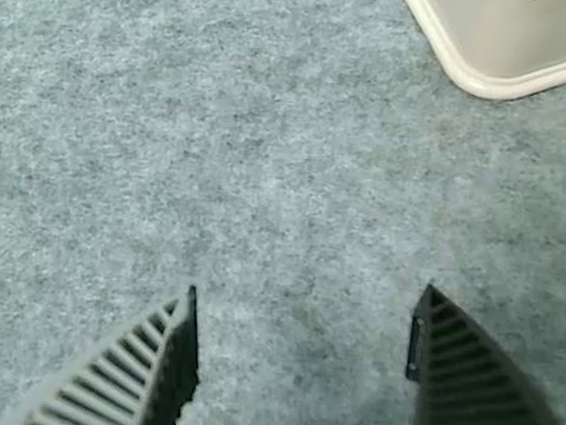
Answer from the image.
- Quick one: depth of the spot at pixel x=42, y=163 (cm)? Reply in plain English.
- Close to 18.0 centimeters.
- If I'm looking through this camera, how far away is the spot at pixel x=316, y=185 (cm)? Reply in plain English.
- Looks like 17.8 centimeters.
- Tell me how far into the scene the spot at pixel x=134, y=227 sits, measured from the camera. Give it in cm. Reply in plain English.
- It's about 17.5 centimeters away.
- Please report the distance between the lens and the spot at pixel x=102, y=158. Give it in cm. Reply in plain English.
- Its depth is about 18.1 centimeters.
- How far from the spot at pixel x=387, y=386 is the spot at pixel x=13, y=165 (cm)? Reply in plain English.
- They're about 11.9 centimeters apart.
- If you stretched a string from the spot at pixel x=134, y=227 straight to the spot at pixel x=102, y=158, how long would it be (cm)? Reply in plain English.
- It comes to 2.3 centimeters.
